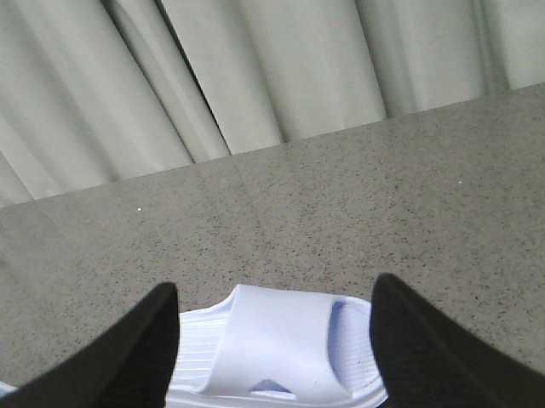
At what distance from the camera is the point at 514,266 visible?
33.7 centimetres

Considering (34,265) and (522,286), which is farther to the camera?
(34,265)

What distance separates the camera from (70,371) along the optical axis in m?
0.07

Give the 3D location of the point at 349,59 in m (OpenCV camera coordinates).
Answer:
(0.104, -0.192, 0.592)

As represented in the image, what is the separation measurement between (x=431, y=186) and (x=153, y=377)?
1.377 feet

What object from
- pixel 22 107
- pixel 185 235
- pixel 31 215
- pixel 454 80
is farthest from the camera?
pixel 31 215

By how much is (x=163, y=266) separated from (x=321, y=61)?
0.36 meters

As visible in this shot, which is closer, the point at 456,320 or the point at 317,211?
the point at 456,320

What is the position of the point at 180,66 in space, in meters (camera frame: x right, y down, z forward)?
(-0.147, -0.198, 0.644)

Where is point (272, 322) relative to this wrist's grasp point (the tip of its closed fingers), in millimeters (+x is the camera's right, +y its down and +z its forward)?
(-3, 60, 184)

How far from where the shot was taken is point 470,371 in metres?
0.07

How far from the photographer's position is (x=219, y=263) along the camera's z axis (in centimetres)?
46.9

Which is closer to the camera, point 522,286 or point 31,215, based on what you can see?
point 522,286

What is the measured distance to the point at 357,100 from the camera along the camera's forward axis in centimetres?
62.4

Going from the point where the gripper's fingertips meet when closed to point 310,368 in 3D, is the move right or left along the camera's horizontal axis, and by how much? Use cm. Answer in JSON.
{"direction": "right", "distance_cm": 2.2}

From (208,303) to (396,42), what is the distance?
1.419 ft

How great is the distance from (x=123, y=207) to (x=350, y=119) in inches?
15.40

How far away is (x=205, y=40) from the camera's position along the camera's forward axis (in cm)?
61.0

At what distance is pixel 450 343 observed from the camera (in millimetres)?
78

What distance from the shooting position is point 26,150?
0.77 metres

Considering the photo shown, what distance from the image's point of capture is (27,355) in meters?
0.45

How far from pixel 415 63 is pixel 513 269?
0.35m

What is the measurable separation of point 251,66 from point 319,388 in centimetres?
48.9

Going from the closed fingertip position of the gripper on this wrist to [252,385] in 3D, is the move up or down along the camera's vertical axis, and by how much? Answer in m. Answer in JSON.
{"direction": "down", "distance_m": 0.097}

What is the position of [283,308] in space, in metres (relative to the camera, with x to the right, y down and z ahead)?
(0.006, 0.086, 0.314)

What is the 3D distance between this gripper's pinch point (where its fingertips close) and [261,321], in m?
0.19

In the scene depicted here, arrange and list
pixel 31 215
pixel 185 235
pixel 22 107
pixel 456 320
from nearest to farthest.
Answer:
pixel 456 320 → pixel 185 235 → pixel 22 107 → pixel 31 215
